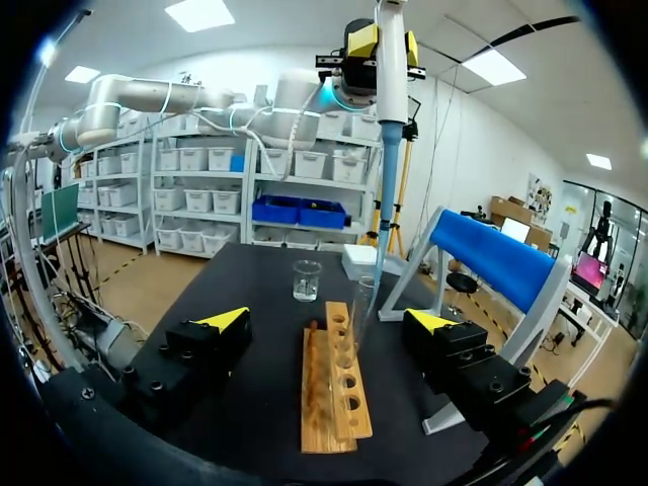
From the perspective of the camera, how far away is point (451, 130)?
88.63 inches

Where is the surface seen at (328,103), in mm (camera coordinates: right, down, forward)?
(0, -270, 372)

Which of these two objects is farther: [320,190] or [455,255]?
[320,190]

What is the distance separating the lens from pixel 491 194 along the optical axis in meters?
2.567

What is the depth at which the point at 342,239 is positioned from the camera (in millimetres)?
2424

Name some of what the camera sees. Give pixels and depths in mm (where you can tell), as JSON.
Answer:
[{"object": "clear test tube", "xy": [362, 304]}, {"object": "pipette", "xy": [389, 120], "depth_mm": 135}]

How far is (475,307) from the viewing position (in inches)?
71.41

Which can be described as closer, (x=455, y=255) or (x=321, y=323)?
(x=455, y=255)

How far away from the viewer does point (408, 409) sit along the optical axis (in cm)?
22.6

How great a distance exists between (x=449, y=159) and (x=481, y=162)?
2.142 ft

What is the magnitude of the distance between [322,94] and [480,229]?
0.377 metres

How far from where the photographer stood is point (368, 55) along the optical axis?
162mm

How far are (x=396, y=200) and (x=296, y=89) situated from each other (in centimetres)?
232.8

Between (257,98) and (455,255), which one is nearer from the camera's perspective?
(455,255)

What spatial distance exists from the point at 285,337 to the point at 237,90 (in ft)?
8.728

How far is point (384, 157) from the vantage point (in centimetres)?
15.1

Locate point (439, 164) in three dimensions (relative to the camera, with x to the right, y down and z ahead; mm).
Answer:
(1447, -942, 2392)

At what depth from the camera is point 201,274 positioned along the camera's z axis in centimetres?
51.4
